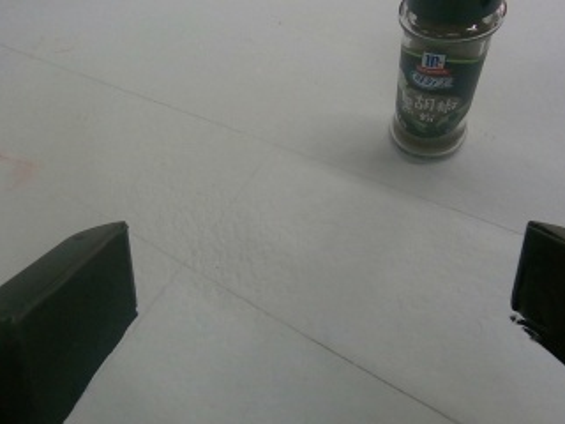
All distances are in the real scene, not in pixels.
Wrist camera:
Pixel (318, 219) and pixel (25, 227): distance? Roughly is fine.
=> 19 cm
What's nearer the camera in this picture, pixel (429, 103) or pixel (30, 113)?
=> pixel (429, 103)
Quick one: depth of pixel (219, 186)? Roughly is fine.
=> 23 cm
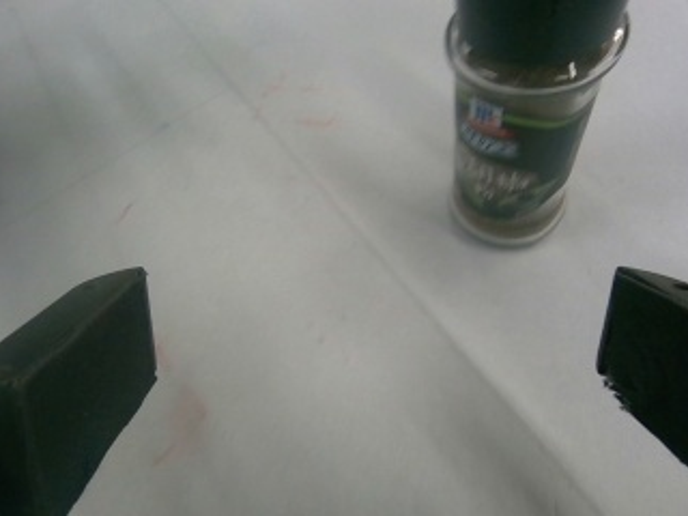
Pixel (310, 24) and pixel (676, 334): distance? Roughly is fine.
=> 25 cm
What's nearer the camera in this picture, pixel (310, 24) or pixel (626, 226)?
=> pixel (626, 226)
Quick one: depth of pixel (553, 396)? Roughly is fine.
=> 15 cm
